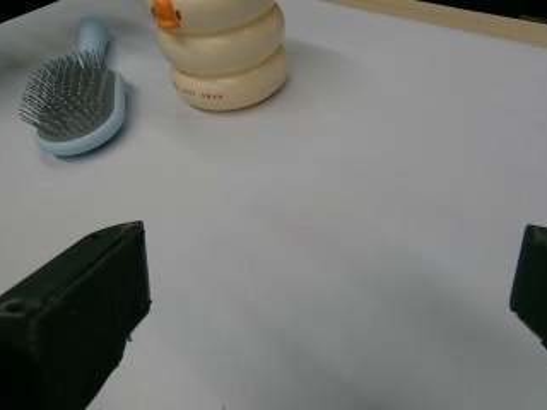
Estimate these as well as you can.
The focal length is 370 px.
Seen from the camera, the spot at (356, 357) lies at a depth of 17.0 cm.
From the spot at (176, 323) to the spot at (356, 357) it is 9.2 cm.
The z-distance from the camera to the spot at (176, 323) is 19.5 cm.
The distance from the camera to the spot at (308, 147) is 27.1 cm.
Of the spot at (404, 181) and the spot at (342, 274), the more remote from the camera is the spot at (404, 181).
